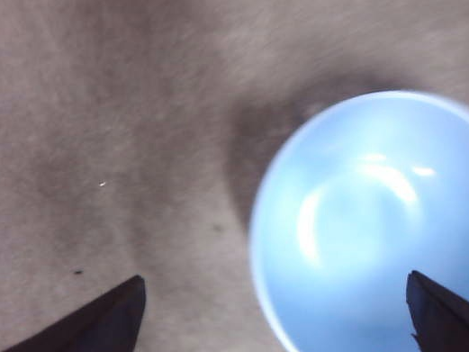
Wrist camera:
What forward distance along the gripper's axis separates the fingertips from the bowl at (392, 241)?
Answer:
Around 99 mm.
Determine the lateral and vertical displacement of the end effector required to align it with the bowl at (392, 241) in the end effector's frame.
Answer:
Right by 63 mm / down by 38 mm.
